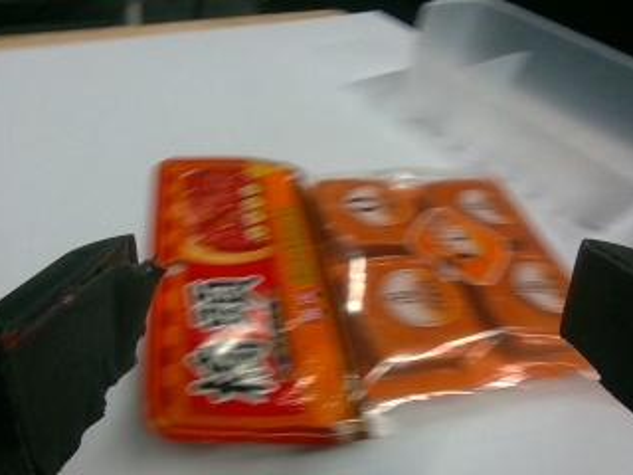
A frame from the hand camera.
Estimate the distance between the camera and the red packet near x=234, y=319. Report lengths in cm. No need to be exact. Answer in JSON. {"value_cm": 20}
the depth at the surface at x=78, y=260 in cm? No need to be exact. Answer in JSON. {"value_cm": 8}
Tell which is farther away: the surface at x=287, y=198 or the surface at x=390, y=276. Answer in JSON. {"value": "surface at x=287, y=198"}
How long would a straight line from the surface at x=444, y=107 to the red packet near x=234, y=319 be in cm? No need to be exact. Answer in JSON. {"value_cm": 28}
Tell me the distance between the camera and the surface at x=16, y=313. Report lengths in cm. No need to be exact. Answer in JSON. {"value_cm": 6}
